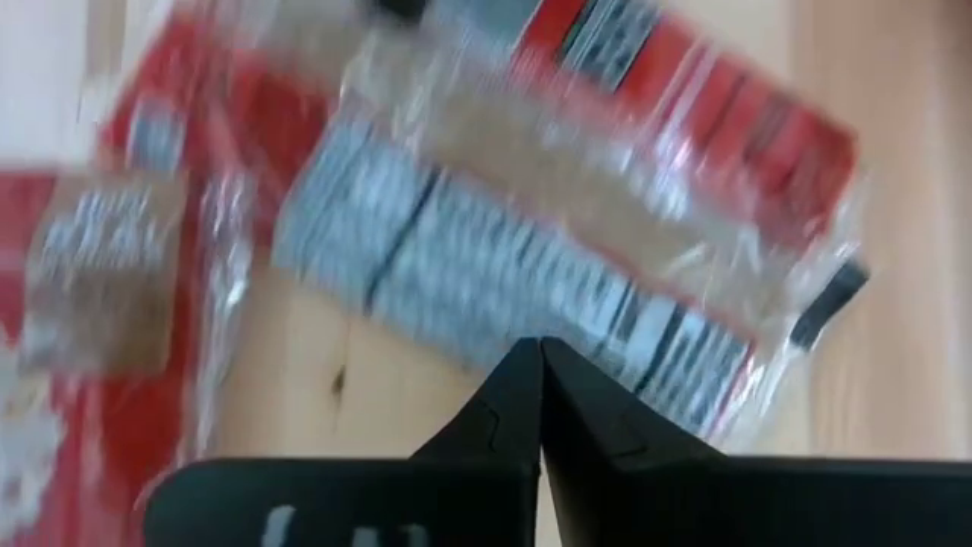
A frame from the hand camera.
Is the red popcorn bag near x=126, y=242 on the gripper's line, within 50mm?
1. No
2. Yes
1
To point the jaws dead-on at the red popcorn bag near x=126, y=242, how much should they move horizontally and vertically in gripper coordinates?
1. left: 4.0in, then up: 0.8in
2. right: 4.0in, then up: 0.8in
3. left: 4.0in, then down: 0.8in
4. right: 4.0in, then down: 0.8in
1
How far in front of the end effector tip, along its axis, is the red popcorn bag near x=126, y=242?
0.8in
